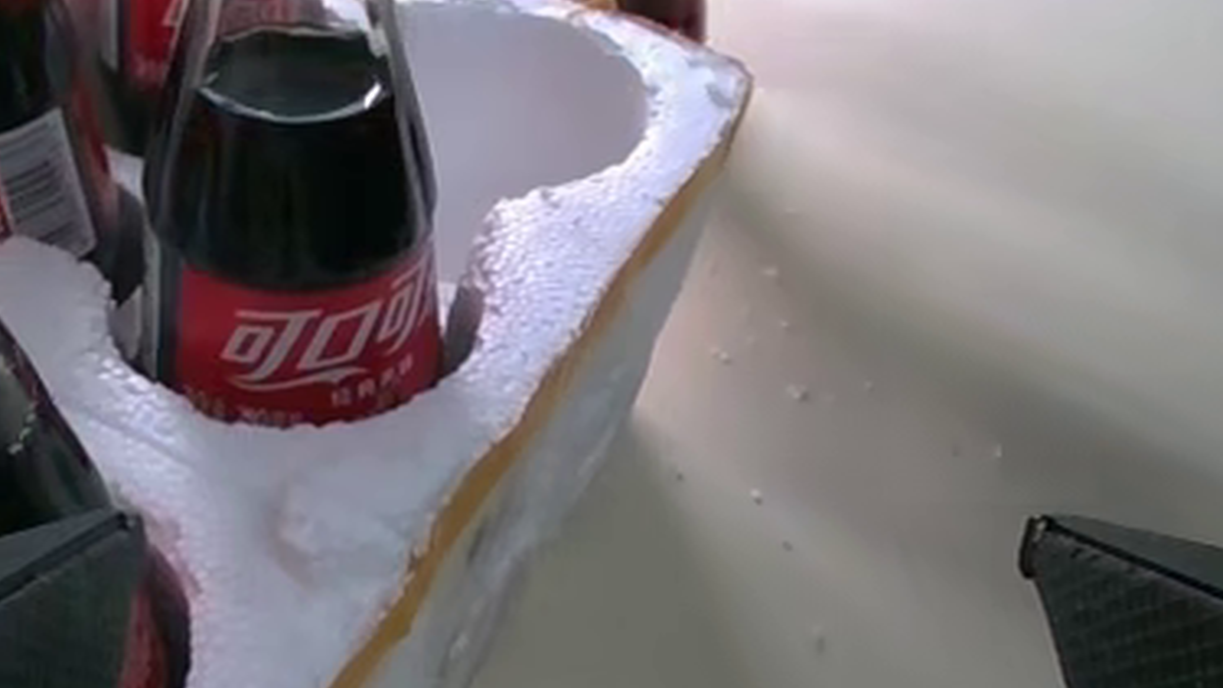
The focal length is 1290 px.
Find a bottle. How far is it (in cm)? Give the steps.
Location: (291, 308)
Opposite edges: (171, 79), (409, 79)
Apparent size = 409 - 171 = 238 px
Real size ≈ 3.6 cm
Distance from the camera = focal length × real size / apparent size = 1290 × 3.6 / 238 = 19.5 cm
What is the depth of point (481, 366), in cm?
21.5
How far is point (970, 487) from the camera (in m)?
0.337
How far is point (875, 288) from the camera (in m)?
0.392
